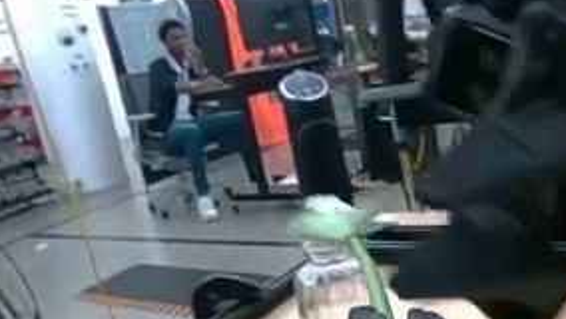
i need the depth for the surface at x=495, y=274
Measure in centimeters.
22.4
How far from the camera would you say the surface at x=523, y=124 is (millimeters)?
202
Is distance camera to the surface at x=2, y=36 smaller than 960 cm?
Yes
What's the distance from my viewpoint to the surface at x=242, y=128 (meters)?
4.659
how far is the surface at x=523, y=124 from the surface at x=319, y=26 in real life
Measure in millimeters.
4321
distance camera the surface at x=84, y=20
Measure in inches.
225.3
